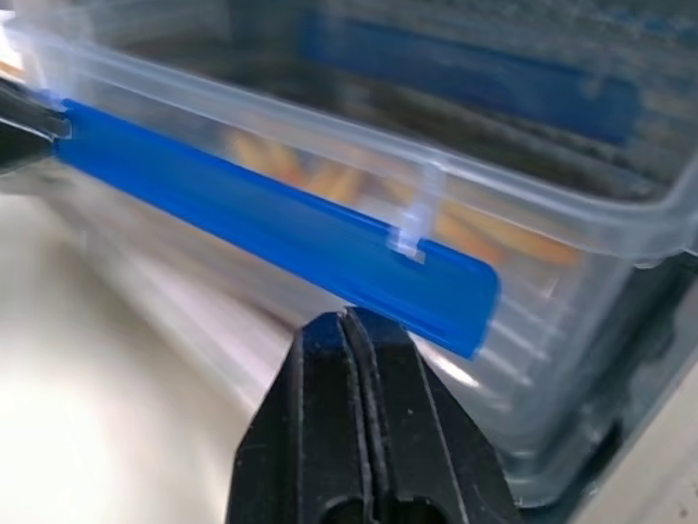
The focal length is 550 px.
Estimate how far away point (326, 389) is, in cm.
6.8
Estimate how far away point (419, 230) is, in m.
0.10
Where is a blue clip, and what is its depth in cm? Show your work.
Pixel: (278, 230)
Edge pixels: (258, 256), (288, 186)
Span in the image = sqrt((288 - 258)^2 + (256 - 186)^2) = 76 px
Actual span ≈ 1.7 cm
Depth = focal length * actual span / span in the image = 550 * 1.7 / 76 = 12.3 cm
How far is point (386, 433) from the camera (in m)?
0.06
